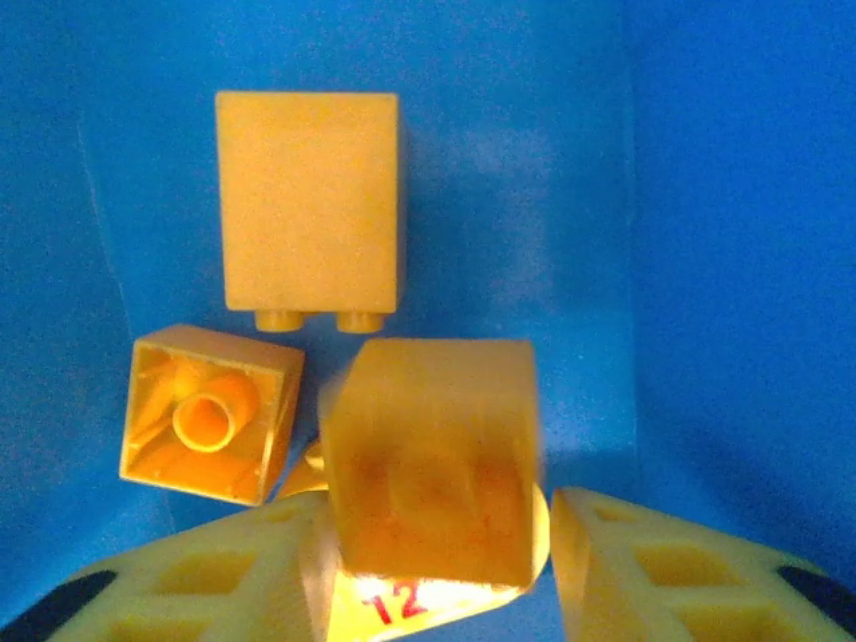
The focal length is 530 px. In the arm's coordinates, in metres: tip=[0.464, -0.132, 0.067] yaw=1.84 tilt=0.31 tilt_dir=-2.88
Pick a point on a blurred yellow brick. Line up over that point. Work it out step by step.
Blurred yellow brick: at (431, 462)
Going straight down, the gripper lands at: (441, 519)
Offset right in the picture ≈ -0.002 m
Offset up in the picture ≈ 0.015 m
Picture right, in the arm's axes = (cos(yaw), sin(yaw)) = (cos(1.84), sin(1.84)) = (-0.266, 0.964)
Picture up, in the arm's axes = (-sin(yaw), cos(yaw)) = (-0.964, -0.266)
Move = offset right × picture right + offset up × picture up = -0.002 × (-0.266, 0.964) + 0.015 × (-0.964, -0.266) = (-0.014, -0.006) m
Target = tip + move = (0.464, -0.132) + (-0.014, -0.006) = (0.450, -0.138) m
Distance to move = √((-0.014)² + (-0.006)²) = 0.015 m
Lined up already (within 0.02 m)? 0.015 < 0.02, so yes
